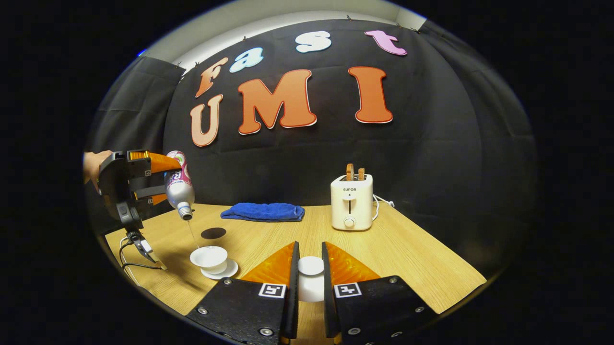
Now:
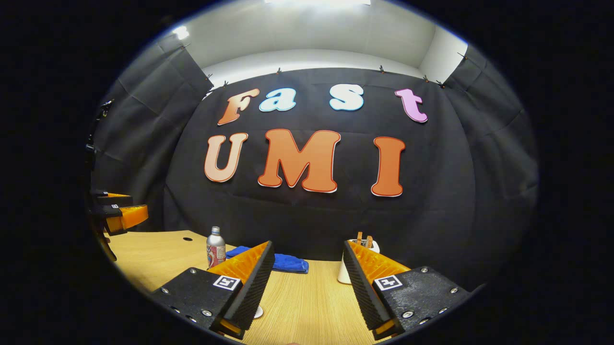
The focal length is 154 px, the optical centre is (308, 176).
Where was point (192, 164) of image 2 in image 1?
[181, 139]
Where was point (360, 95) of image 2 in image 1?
[328, 37]
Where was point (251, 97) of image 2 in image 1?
[221, 65]
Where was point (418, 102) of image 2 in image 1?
[393, 40]
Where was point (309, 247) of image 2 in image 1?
[301, 189]
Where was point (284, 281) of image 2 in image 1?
[275, 232]
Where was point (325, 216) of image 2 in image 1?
[312, 153]
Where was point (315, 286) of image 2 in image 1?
[308, 235]
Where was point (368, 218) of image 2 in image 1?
[359, 149]
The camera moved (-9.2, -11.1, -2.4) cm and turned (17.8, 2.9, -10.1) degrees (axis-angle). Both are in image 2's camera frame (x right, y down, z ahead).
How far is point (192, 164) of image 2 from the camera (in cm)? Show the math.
In image 1: (181, 139)
Lens distortion: too large to triangulate
Depth ~ 82.3 cm
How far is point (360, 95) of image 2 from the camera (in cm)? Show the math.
In image 1: (328, 37)
Lens distortion: too large to triangulate
Depth ~ 70.5 cm
